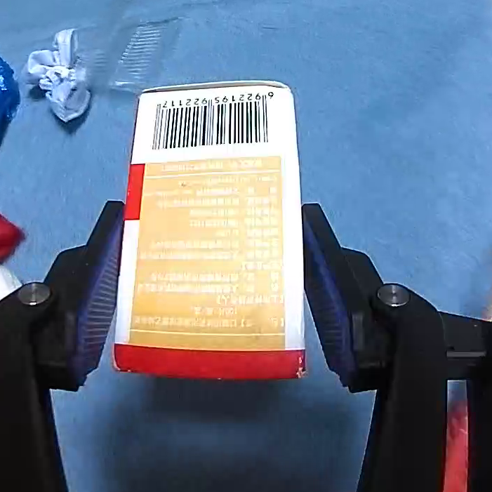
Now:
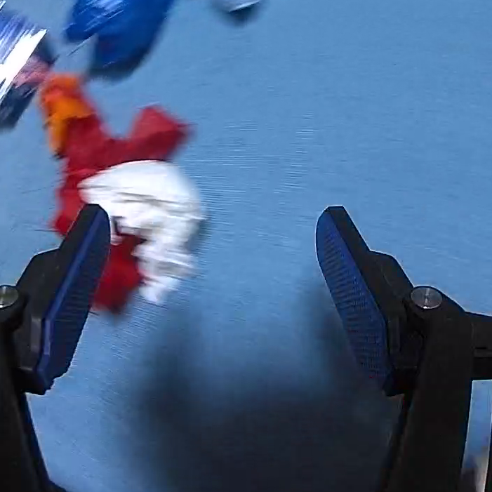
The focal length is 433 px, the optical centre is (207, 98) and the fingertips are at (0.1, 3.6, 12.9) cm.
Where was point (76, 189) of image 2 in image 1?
out of view
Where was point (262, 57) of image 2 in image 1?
[88, 167]
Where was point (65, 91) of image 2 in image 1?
out of view
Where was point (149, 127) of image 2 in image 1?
out of view
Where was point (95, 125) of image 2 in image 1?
out of view
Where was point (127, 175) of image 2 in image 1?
out of view
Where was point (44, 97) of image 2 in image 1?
out of view
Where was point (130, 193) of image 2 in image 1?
out of view
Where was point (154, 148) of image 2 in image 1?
out of view
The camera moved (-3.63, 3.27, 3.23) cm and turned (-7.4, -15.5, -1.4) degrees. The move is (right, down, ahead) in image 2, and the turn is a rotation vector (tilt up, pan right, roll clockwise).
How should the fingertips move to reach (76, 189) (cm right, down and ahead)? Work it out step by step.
Same point in image 1: out of view, so can't triangulate
Depth ≈ 22.0 cm
Right of the camera ≈ -7.0 cm
Down from the camera ≈ 4.9 cm
From the fingertips = (right, down, depth) − fingertips = (-7.0, 4.9, 22.0) − (0.1, 3.6, 12.9) = (-7.1, 1.3, 9.1) cm
Would closing now pinch that exact spot? no
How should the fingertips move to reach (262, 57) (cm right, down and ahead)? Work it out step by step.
Same point in image 1: (88, 167)
Lens distortion: too large to triangulate
Depth ≈ 25.4 cm
Right of the camera = (x − centre x) × depth ÷ focal length = (262 − 207) × 25.4 ÷ 433 = 3.2 cm
Down from the camera = (y − centre y) × depth ÷ focal length = (57 − 98) × 25.4 ÷ 433 = -2.4 cm
From the fingertips = (right, down, depth) − fingertips = (3.2, -2.4, 25.4) − (0.1, 3.6, 12.9) = (3.1, -6.0, 12.5) cm
Would closing now pinch that exact spot? no
